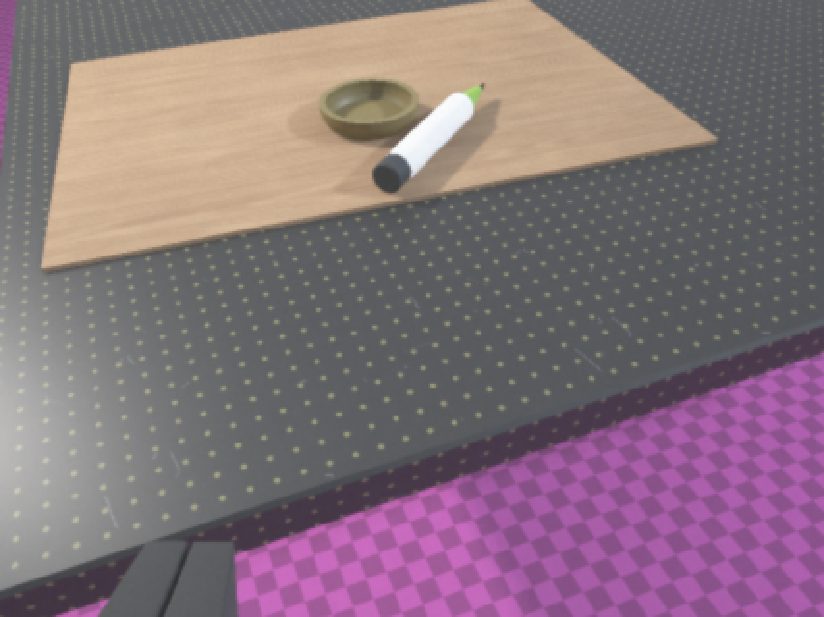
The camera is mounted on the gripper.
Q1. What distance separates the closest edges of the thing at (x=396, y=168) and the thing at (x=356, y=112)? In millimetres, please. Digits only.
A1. 12

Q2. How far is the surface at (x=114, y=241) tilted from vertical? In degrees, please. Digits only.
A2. 90

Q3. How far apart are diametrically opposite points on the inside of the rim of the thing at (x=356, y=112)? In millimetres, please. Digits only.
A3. 56

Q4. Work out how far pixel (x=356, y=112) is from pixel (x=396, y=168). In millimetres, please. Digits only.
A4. 99

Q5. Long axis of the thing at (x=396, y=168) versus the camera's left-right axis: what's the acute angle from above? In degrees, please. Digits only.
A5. 62

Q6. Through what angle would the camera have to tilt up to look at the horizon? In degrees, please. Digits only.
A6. 43

